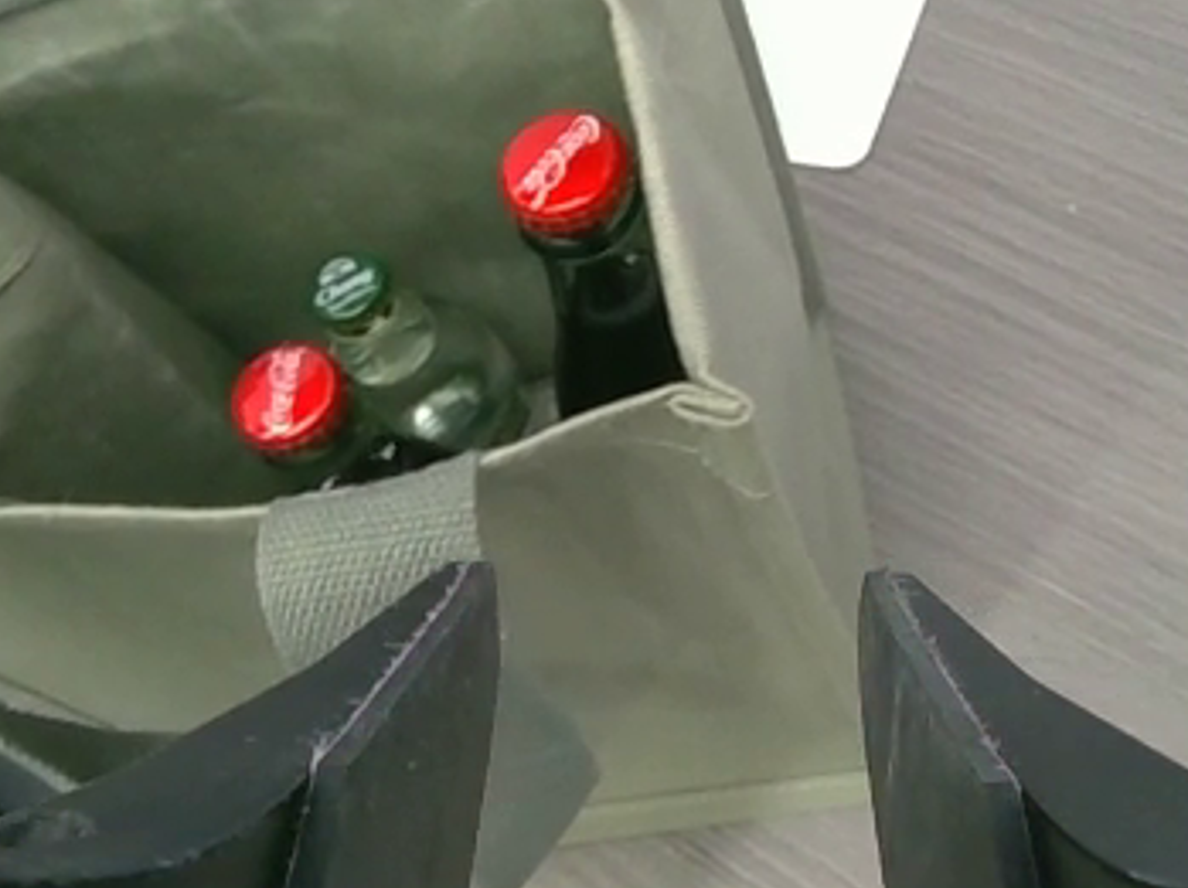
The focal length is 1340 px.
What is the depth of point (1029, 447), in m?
0.526
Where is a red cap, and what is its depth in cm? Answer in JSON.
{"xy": [570, 168], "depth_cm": 26.6}
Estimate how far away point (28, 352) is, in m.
0.328
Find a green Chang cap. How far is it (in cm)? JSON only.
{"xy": [348, 280], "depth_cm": 41.0}
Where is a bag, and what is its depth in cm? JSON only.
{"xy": [205, 56], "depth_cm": 37.3}
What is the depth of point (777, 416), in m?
0.258
